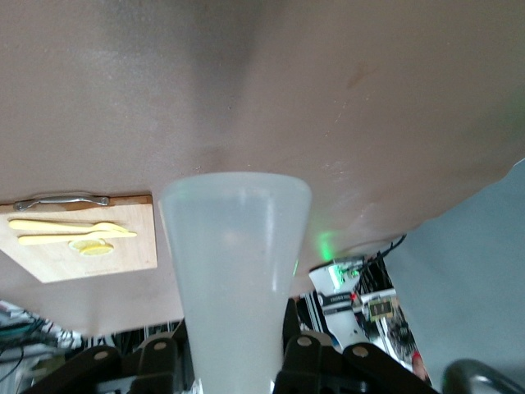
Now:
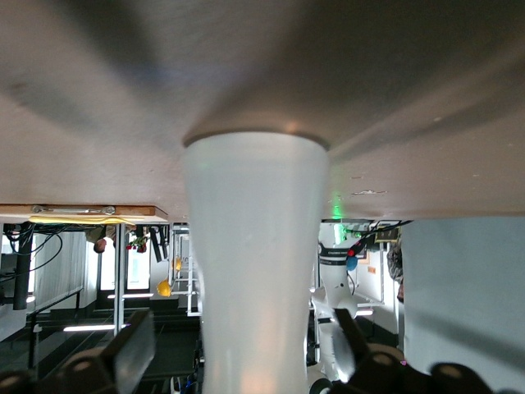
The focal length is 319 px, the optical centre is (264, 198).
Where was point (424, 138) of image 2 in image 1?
out of view
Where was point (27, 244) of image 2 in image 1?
out of view
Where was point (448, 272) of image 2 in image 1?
[455, 310]
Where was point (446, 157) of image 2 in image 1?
out of view
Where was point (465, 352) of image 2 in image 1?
out of view
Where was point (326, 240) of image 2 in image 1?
[325, 288]
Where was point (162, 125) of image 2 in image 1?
out of view
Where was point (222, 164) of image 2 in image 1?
out of view
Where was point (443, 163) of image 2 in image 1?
out of view
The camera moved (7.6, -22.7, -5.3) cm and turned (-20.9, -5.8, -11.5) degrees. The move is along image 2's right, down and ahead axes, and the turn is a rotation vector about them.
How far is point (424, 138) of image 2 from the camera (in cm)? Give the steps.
Match in image 1: out of view, so can't triangulate
Depth by eye: about 13.4 cm
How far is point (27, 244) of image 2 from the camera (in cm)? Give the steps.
Match in image 1: out of view, so can't triangulate
Depth by eye: about 106.1 cm
